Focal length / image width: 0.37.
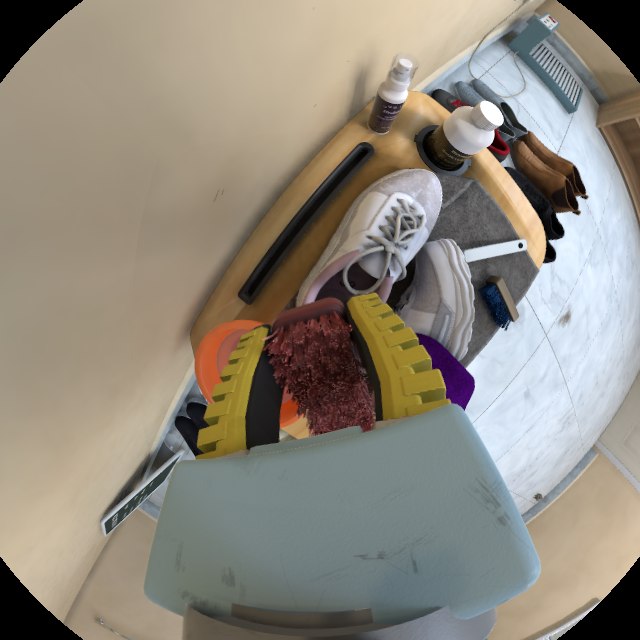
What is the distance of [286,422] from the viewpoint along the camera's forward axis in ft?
1.00

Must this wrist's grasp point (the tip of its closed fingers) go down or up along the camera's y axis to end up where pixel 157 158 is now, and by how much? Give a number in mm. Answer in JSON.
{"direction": "up", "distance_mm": 95}

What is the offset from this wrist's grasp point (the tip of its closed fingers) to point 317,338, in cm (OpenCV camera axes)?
(0.2, 0.0, -2.2)

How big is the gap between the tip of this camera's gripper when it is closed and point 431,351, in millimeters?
168

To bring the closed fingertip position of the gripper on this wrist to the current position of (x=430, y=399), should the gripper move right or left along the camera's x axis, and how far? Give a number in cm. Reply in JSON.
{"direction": "right", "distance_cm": 3.7}

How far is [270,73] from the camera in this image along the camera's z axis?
3.66 inches

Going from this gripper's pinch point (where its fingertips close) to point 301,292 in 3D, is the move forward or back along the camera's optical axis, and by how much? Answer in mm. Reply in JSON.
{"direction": "forward", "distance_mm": 156}

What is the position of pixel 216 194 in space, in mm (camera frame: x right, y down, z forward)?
(-87, -106, 170)

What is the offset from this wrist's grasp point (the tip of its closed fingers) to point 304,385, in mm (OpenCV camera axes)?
(-5, 27, -13)

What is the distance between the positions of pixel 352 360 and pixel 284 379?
0.04 meters

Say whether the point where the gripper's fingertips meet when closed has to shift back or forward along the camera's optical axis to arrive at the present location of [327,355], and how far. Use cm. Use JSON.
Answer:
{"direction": "back", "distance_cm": 2.3}

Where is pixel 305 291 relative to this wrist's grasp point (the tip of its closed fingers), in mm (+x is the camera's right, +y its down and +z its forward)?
(-13, -41, 125)

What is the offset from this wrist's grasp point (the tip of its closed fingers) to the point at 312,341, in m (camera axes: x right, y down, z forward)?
(0.000, 0.002, -0.024)

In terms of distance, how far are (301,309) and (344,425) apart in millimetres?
77

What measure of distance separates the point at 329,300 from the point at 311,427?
3.04 inches

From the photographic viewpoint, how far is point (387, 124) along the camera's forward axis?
0.23 m

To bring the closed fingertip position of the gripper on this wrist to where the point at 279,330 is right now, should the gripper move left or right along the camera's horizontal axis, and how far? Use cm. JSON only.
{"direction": "left", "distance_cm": 1.9}

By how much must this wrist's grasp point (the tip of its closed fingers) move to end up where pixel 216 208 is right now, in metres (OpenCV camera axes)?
(-0.090, -0.110, 0.047)

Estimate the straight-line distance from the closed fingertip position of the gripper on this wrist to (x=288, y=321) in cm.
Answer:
2.0

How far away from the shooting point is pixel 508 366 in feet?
2.11
